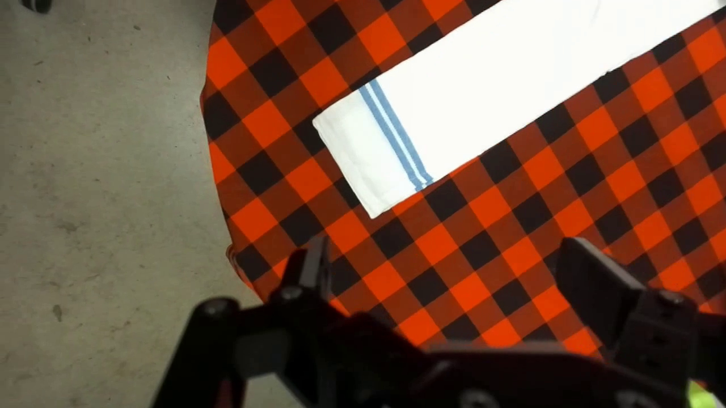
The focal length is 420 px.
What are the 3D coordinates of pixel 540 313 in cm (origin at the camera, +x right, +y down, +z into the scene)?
(23.6, 14.4, 55.1)

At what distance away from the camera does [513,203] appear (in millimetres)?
517

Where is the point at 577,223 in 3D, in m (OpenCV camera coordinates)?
(0.273, 0.025, 0.530)

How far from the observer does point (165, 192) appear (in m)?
1.200

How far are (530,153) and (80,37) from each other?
3.850ft

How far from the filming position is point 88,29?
109.0 centimetres

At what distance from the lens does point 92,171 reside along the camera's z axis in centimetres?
116.0

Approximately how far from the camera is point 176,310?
1.260 m

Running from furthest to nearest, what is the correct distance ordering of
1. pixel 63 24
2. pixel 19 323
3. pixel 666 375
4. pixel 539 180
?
pixel 19 323 → pixel 63 24 → pixel 539 180 → pixel 666 375

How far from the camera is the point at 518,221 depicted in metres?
0.522

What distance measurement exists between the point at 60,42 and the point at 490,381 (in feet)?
4.502

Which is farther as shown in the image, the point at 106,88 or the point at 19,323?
the point at 19,323

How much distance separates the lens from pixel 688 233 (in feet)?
1.796

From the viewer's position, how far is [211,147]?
474 mm

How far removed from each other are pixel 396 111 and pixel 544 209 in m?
0.224

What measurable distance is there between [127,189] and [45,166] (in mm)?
217

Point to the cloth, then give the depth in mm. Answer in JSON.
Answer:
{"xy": [482, 85], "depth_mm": 482}

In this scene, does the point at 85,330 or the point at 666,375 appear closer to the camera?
the point at 666,375
